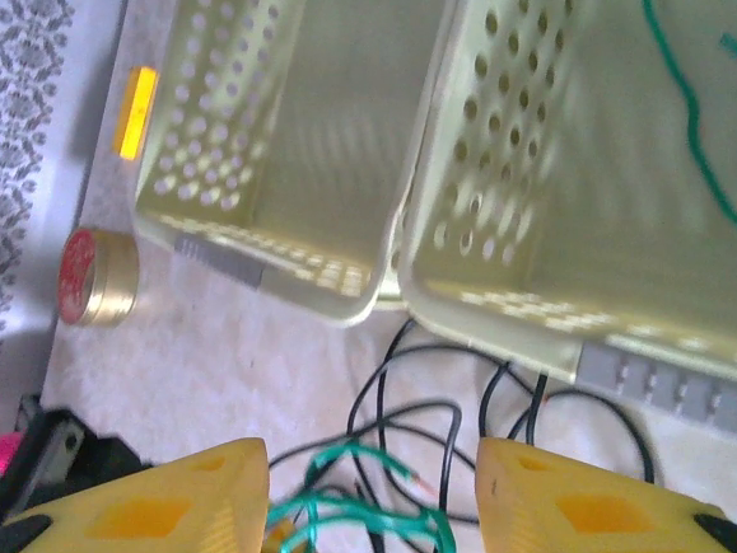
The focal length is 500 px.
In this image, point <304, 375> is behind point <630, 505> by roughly 244 mm.
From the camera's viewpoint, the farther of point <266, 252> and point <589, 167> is point <266, 252>.
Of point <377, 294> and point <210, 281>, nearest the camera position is point <377, 294>.
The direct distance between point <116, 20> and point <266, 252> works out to 546 mm.
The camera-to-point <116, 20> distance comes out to 626 mm.
